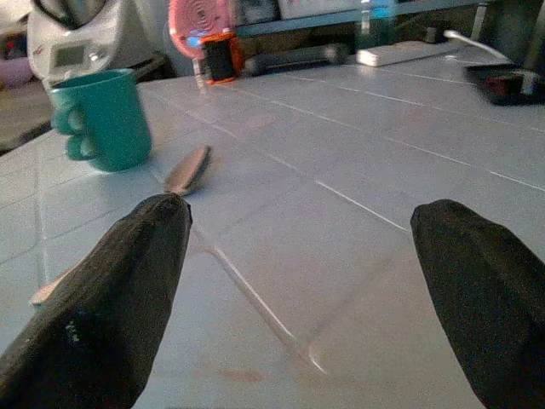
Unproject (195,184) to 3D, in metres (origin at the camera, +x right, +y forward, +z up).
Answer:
(-0.066, 0.307, 0.013)

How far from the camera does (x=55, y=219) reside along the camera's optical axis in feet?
1.011

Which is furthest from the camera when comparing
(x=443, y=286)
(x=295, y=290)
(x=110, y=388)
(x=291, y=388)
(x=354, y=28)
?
(x=354, y=28)

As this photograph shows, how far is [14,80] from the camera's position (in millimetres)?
1042

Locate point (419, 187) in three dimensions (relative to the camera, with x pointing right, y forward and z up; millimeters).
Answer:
(118, 268, 9)

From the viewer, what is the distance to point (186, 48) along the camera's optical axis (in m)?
0.724

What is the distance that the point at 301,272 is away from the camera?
206 millimetres

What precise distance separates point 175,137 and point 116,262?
40.4cm

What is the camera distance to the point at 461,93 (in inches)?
17.40

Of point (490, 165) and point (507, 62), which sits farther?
point (507, 62)

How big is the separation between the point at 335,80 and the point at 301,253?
0.434 m

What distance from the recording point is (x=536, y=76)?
1.413 ft

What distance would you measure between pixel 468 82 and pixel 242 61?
0.435m

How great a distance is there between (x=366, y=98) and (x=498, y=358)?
45.3 centimetres

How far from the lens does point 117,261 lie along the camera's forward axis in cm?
6.5

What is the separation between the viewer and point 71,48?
89.5 centimetres

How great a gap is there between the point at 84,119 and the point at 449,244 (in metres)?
0.331

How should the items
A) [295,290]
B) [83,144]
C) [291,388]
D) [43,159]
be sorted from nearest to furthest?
[291,388] → [295,290] → [83,144] → [43,159]

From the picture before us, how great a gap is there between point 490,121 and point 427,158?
0.376 ft

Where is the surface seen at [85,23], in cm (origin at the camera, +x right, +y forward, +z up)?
(-47.5, 89.5, 45.7)

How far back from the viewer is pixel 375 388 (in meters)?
0.141

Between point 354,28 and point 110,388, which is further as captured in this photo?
point 354,28
